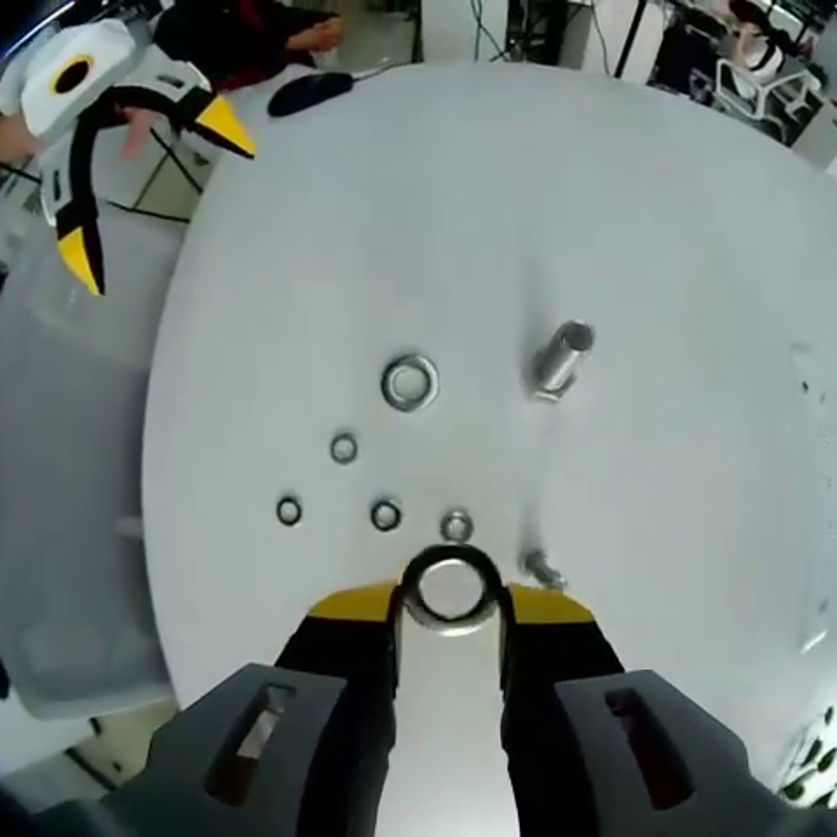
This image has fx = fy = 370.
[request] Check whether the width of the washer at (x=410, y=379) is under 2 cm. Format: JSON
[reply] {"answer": false}
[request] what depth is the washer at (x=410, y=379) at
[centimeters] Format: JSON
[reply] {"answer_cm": 22.8}
